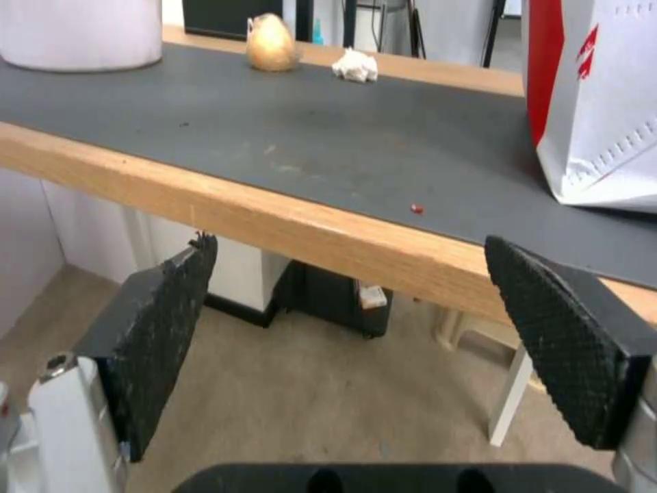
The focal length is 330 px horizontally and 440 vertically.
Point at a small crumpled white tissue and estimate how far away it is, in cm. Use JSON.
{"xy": [354, 67], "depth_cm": 50.0}
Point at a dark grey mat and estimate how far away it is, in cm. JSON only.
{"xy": [287, 129], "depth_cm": 33.0}
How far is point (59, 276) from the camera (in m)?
1.380
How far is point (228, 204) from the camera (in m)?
0.230
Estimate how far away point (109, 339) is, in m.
0.077
